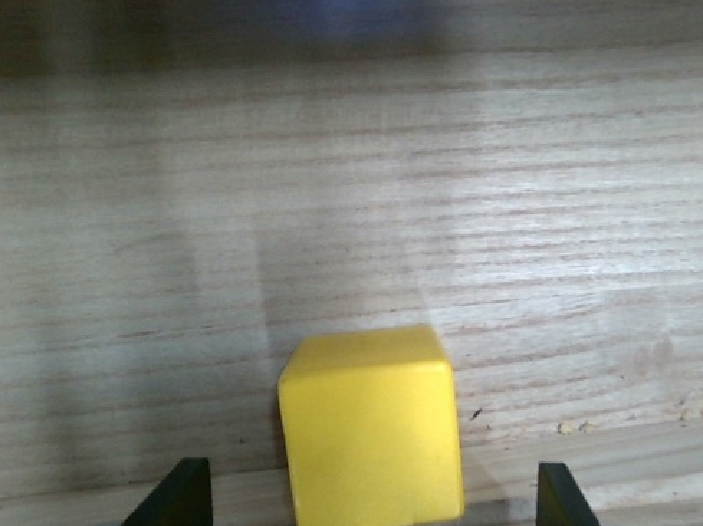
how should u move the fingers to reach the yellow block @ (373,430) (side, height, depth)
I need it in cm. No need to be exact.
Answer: left 0; up 2; back 1
